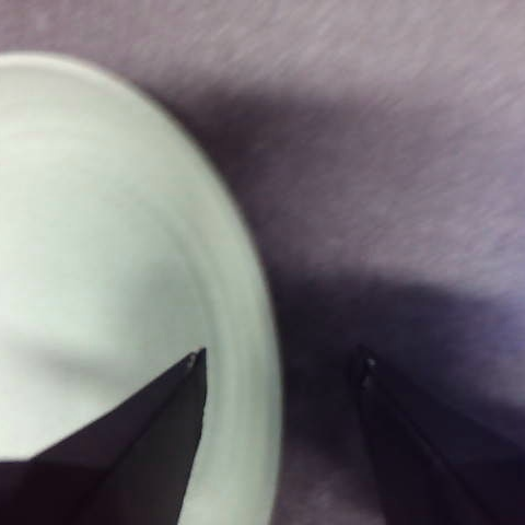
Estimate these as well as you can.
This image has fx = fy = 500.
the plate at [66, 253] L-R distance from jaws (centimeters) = left: 7.1
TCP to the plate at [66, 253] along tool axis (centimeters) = 4.2
